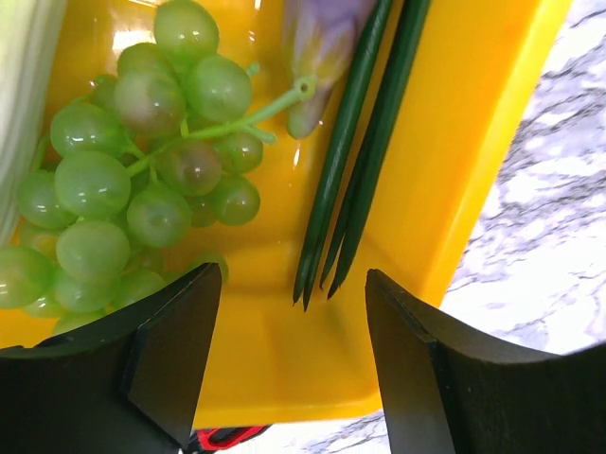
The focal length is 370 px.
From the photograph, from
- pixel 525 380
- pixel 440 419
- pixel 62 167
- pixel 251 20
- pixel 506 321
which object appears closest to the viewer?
pixel 525 380

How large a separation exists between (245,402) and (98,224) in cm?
8.3

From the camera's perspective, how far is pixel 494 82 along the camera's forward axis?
0.339ft

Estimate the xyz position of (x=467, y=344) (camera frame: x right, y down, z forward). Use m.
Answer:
(0.033, 0.023, 0.074)

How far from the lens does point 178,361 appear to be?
104 millimetres

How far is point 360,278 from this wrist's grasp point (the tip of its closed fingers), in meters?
0.033

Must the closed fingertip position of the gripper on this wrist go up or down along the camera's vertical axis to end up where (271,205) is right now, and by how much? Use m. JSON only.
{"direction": "up", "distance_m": 0.030}

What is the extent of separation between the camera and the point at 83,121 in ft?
0.364

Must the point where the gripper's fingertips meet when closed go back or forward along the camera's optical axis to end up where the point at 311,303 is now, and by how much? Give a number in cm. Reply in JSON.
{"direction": "forward", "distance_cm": 3.3}

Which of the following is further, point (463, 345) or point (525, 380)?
point (463, 345)

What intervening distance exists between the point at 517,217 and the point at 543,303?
0.080 metres

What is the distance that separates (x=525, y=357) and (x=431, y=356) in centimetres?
1.6

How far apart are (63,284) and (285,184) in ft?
0.297

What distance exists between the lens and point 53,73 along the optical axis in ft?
0.412

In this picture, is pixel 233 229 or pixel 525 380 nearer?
pixel 525 380

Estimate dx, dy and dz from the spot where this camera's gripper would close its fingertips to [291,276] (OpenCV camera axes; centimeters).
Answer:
(-0.1, 0.4, 3.6)

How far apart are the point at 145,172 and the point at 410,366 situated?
98mm

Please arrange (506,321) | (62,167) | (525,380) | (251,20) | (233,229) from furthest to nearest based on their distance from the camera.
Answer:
(506,321)
(233,229)
(251,20)
(62,167)
(525,380)

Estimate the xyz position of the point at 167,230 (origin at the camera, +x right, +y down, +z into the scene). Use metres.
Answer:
(-0.043, 0.000, 0.115)

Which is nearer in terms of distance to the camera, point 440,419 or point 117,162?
point 440,419

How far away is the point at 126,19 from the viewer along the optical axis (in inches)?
4.89

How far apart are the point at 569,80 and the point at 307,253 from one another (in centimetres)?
15.1

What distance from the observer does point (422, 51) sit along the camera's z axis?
130 mm

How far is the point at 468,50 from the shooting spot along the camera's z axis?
0.368 ft

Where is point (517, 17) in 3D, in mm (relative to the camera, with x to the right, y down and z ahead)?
(56, -57, 97)

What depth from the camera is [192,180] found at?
117mm

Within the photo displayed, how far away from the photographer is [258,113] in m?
0.122
